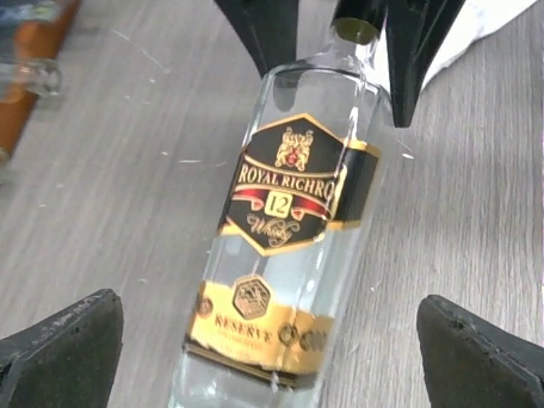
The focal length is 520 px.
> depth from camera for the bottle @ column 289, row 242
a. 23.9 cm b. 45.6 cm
a.
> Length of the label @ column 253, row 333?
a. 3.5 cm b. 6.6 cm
b.
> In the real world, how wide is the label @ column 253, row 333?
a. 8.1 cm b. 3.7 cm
b.
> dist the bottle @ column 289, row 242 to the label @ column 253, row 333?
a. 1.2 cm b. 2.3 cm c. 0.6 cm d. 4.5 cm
d.
